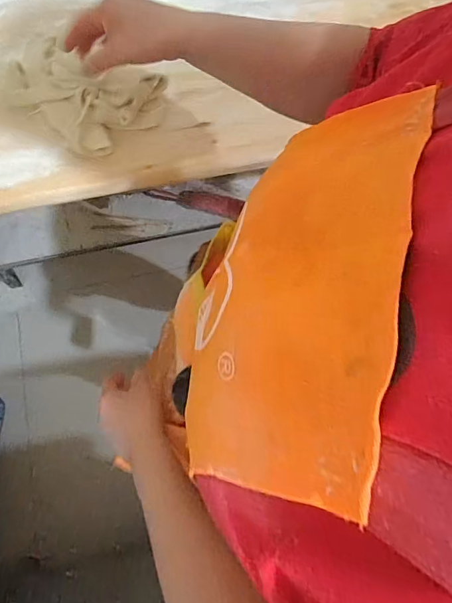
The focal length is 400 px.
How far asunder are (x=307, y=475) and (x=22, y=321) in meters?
1.164

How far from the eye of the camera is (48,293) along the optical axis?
3.951 ft

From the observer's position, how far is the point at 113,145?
54.0 cm

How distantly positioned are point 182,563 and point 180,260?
0.971 metres

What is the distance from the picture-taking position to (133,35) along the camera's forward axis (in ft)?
1.035

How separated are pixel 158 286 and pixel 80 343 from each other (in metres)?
0.297

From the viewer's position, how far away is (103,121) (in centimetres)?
52.6

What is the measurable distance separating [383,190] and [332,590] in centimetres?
18.1

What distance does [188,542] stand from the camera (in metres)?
0.423

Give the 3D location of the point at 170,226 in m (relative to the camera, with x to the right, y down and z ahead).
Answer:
(-0.161, -0.214, 1.091)

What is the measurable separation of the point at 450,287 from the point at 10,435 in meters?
1.227

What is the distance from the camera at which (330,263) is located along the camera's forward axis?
258 millimetres

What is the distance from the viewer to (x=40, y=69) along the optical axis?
1.689ft

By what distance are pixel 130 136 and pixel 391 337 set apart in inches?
18.86

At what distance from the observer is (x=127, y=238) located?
1060 mm

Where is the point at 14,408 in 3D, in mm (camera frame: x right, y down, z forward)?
(-624, 294, 1183)

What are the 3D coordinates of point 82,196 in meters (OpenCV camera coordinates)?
(-0.213, -0.152, 0.545)

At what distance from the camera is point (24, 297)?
117.7 centimetres
